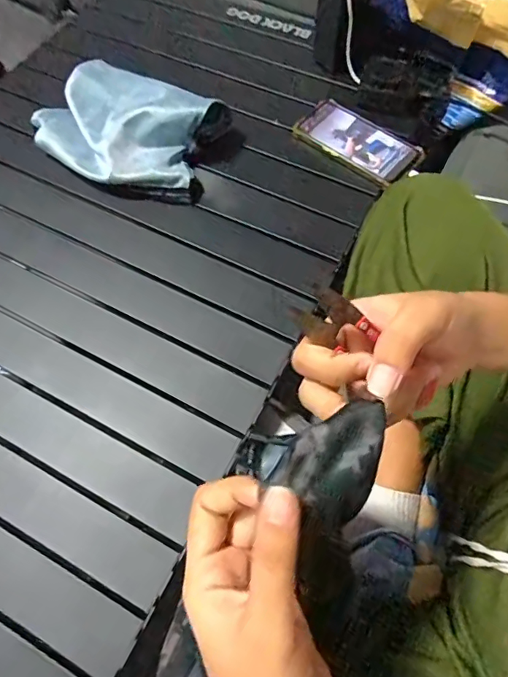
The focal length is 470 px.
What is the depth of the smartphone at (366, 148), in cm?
62.8
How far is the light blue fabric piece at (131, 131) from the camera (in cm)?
61.0
